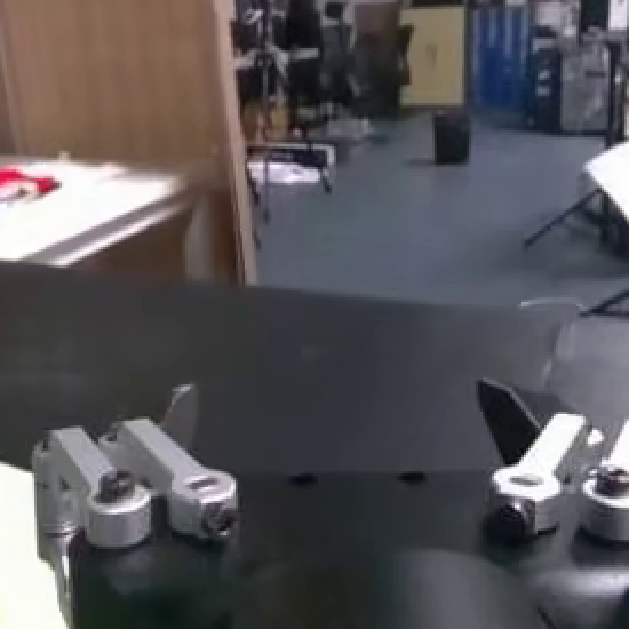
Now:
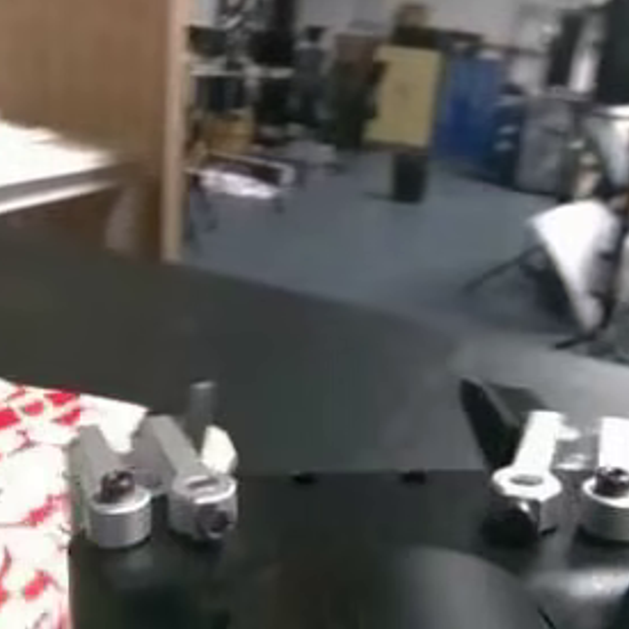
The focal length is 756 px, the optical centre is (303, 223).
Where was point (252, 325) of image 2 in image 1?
[366, 343]
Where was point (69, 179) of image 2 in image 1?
[147, 209]
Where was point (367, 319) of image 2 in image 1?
[468, 320]
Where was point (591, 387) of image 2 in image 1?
out of view
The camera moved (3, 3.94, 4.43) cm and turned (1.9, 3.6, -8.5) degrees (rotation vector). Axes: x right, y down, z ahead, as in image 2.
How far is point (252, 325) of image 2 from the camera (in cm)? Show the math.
Same point in image 1: (366, 343)
Lens distortion: small
Corrected for the turn = (366, 343) rotated by (-1.9, -3.6, 8.5) degrees = (298, 373)
Disparity in y = 373 - 325 = 48 px
Pixels from centre = 373 - 223 = 150 px
Depth = (focal length * move down - pixels from centre * move ahead) / disparity = (756 * 3.94 - 150 * 4.43) / 48 = (2978.64 - 664.5) / 48 = 2314.14 / 48 = 48.2 cm
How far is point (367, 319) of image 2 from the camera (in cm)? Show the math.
Same point in image 1: (468, 320)
Lens distortion: small
Corrected for the turn = (468, 320) rotated by (-1.9, -3.6, 8.5) degrees = (402, 364)
Disparity in y = 364 - 319 = 45 px
Pixels from centre = 364 - 223 = 141 px
Depth = (focal length * move down - pixels from centre * move ahead) / disparity = (756 * 3.94 - 141 * 4.43) / 45 = (2978.64 - 624.63) / 45 = 2354.01 / 45 = 52.3 cm
